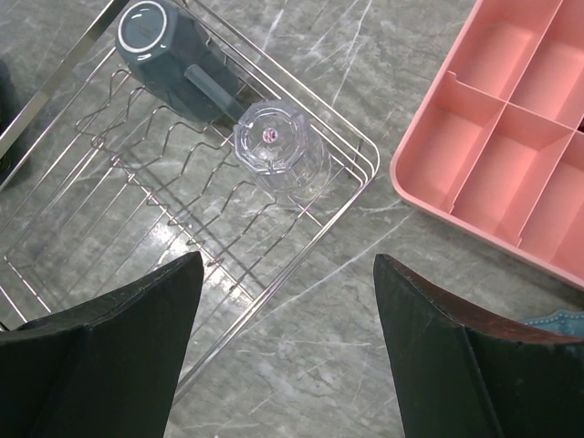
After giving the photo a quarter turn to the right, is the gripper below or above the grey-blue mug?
below

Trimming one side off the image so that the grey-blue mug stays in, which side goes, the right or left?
right

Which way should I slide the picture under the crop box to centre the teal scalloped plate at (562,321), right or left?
left

